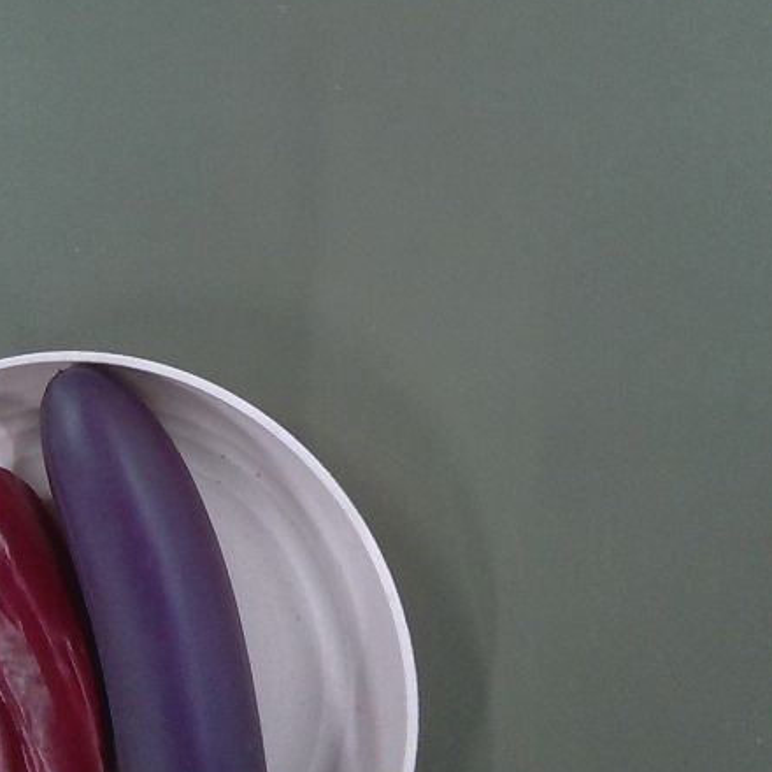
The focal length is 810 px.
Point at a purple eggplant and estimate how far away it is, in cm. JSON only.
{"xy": [148, 562], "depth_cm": 21.5}
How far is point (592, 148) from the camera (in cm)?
24.8
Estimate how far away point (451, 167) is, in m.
0.253
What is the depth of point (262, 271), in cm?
25.9
